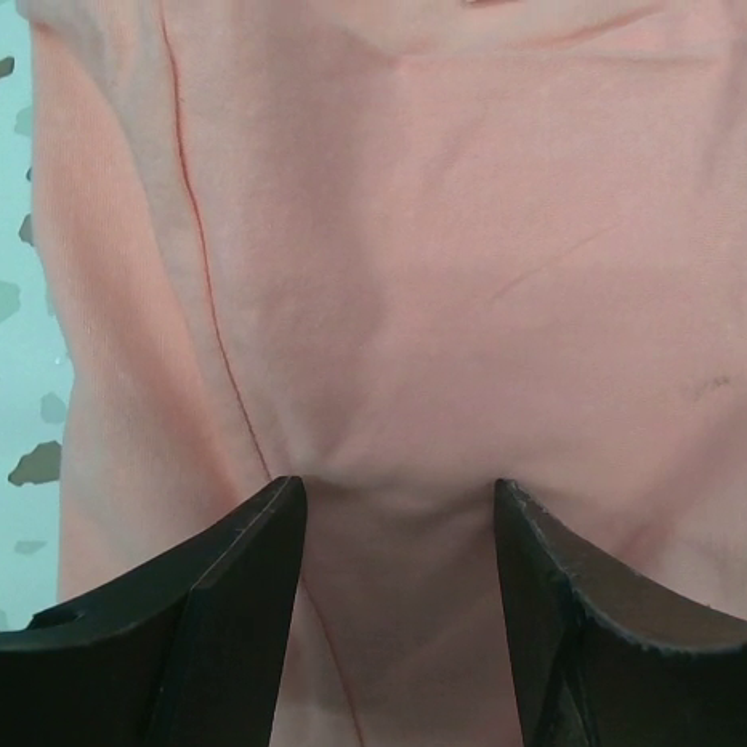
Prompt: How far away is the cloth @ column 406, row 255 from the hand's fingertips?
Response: 60 mm

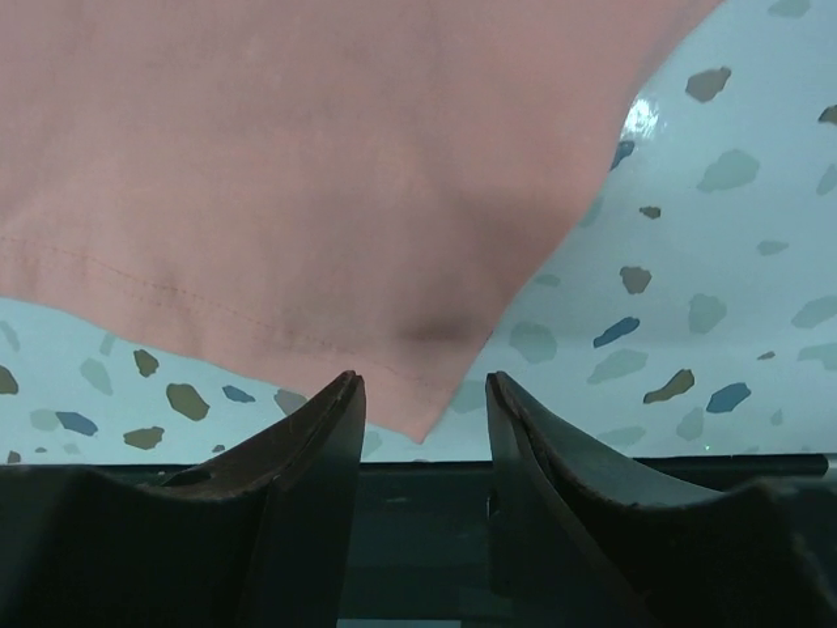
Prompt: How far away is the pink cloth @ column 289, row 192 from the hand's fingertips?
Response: 66 mm

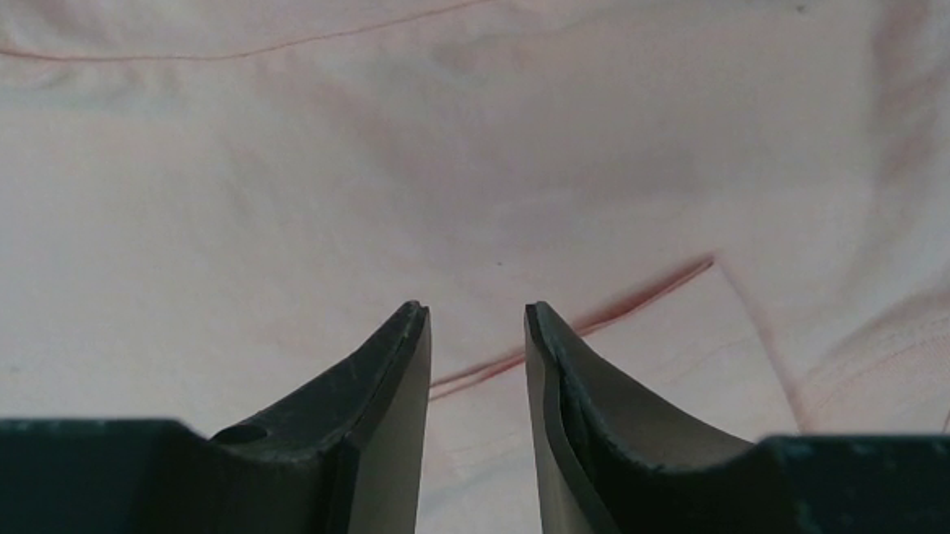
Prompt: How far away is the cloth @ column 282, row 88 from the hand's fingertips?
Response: 80 mm

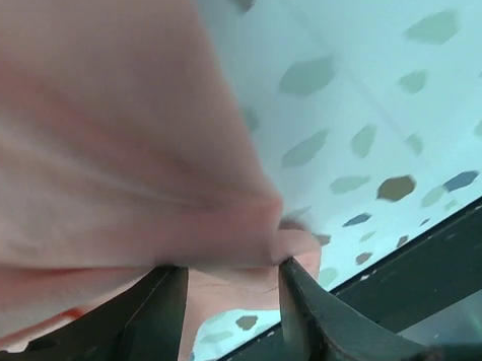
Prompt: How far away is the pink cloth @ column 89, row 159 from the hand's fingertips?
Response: 65 mm

